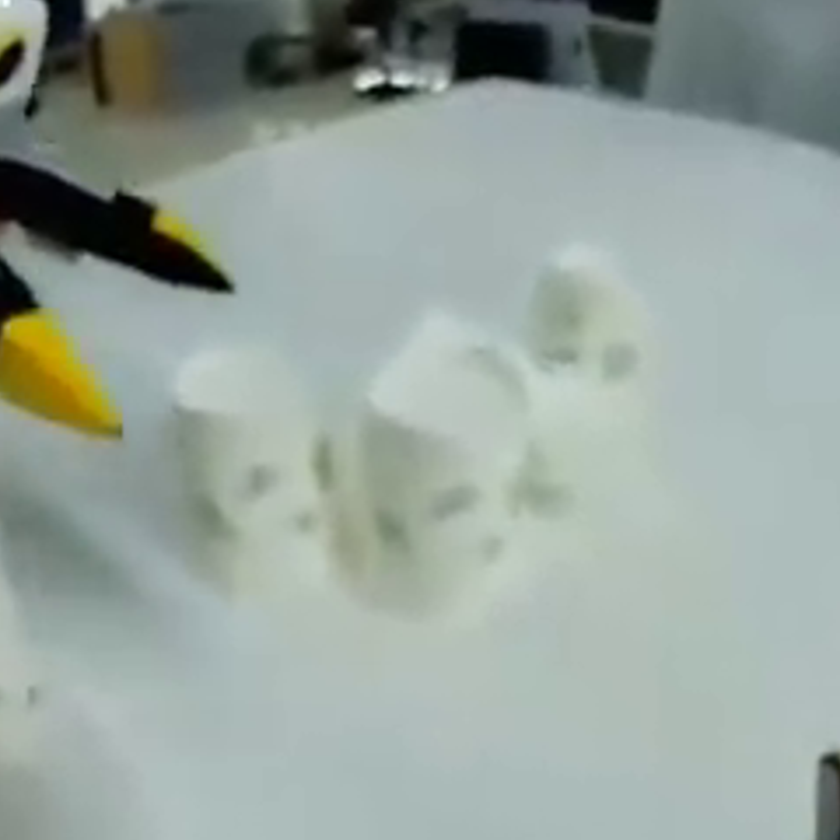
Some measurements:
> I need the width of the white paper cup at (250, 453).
2.0 inches.
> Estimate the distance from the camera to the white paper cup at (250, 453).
10.0 inches.
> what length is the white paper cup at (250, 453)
3.8 inches.
